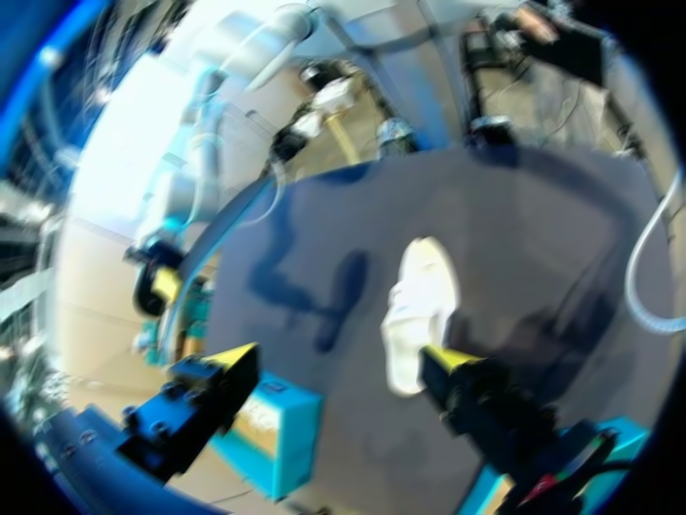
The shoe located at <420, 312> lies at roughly 11 inches from the camera.
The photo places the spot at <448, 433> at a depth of 12 inches.
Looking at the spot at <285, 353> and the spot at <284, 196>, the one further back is the spot at <284, 196>.
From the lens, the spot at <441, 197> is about 18 inches away.
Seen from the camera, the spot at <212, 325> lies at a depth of 32 inches.
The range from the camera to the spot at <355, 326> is 19 inches.
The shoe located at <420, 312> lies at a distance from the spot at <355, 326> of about 9 inches.
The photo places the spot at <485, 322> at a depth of 14 inches.
